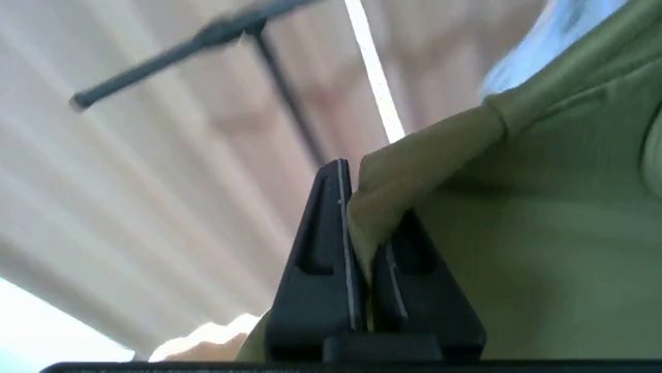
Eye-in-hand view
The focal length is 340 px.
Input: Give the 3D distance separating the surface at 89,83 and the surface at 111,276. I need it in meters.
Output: 0.697m
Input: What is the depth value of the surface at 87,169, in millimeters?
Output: 807mm
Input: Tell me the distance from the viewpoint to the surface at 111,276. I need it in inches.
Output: 43.0in
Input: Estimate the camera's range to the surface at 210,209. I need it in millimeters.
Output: 905mm
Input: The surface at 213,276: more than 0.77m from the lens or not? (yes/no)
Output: Yes
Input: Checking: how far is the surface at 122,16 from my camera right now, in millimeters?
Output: 582mm
